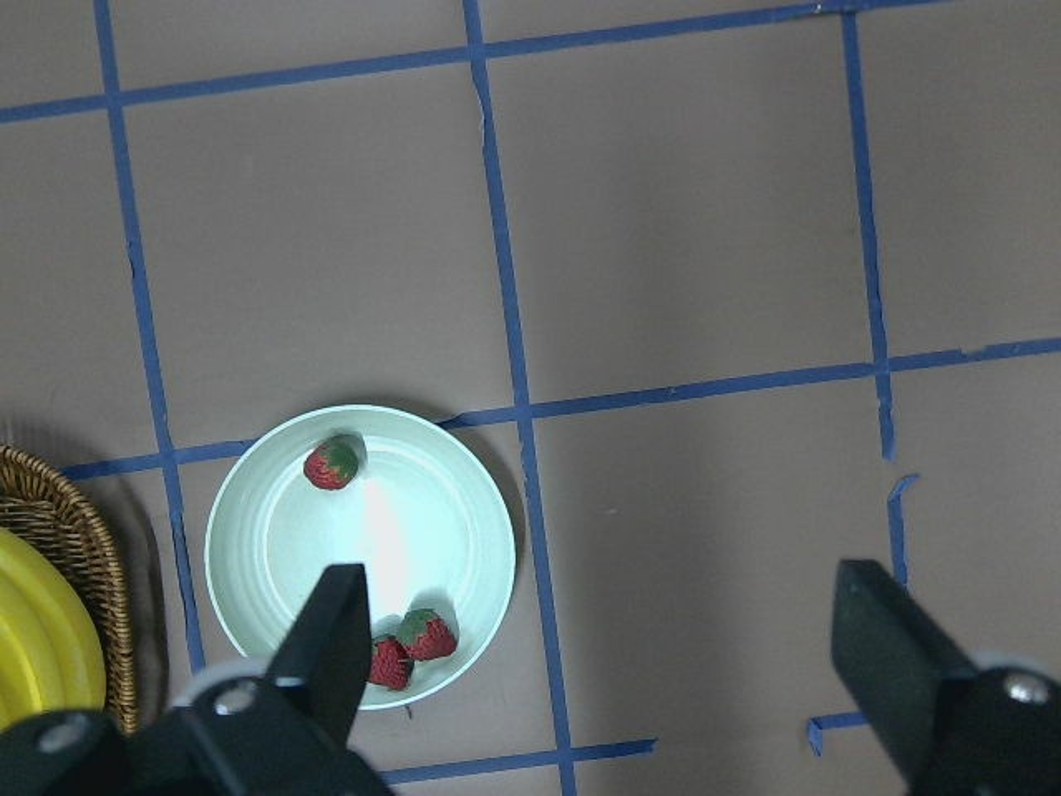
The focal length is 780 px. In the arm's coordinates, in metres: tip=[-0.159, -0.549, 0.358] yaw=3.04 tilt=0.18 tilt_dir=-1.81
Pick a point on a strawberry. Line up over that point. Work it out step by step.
Strawberry: pixel (425, 634)
Where the gripper would land: (561, 437)
Offset right in the image ~ -0.088 m
Offset up in the image ~ -0.122 m
Image right, in the arm's axes = (cos(yaw), sin(yaw)) = (cos(3.04), sin(3.04)) = (-0.995, 0.101)
Image up, in the arm's axes = (-sin(yaw), cos(yaw)) = (-0.101, -0.995)
Move = offset right * image right + offset up * image up = -0.088 * (-0.995, 0.101) + (-0.122) * (-0.101, -0.995) = (0.100, 0.113) m
Goal = tip + move = (-0.159, -0.549) + (0.100, 0.113) = (-0.059, -0.436) m
Distance to move = sqrt(0.100**2 + 0.113**2) = 0.151 m
Already lined up (within 0.02 m)? 0.151 >= 0.02, so no
